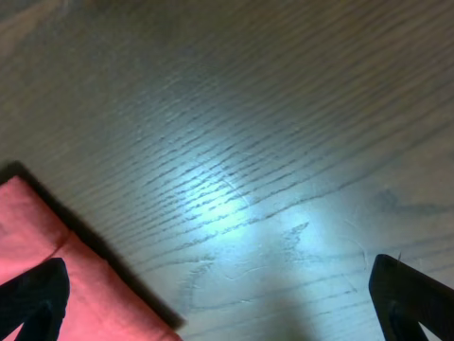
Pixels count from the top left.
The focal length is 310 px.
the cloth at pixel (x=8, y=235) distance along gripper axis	10 cm.
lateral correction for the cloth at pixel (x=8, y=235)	Left.
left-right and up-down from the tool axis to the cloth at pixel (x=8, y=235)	15 cm left; 6 cm down.
